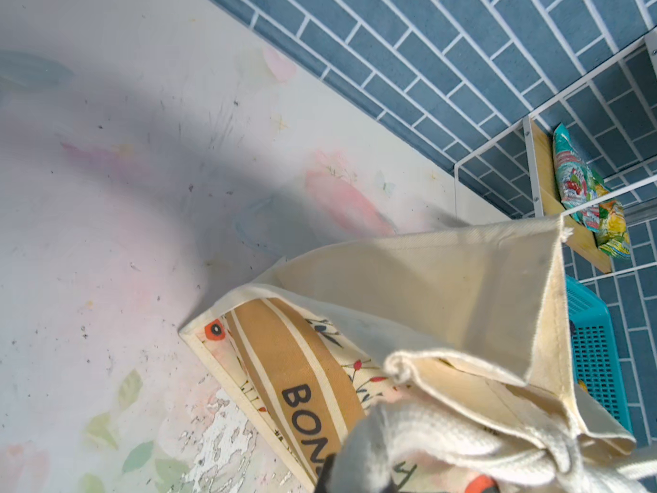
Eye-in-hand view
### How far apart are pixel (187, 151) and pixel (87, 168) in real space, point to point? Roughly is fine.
4 in

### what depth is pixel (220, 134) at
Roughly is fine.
16 in

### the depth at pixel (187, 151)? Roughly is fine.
15 in

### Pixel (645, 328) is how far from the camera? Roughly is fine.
26 in

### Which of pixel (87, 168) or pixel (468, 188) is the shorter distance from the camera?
pixel (87, 168)

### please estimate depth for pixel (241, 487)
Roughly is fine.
12 in

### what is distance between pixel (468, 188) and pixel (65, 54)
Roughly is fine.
27 in

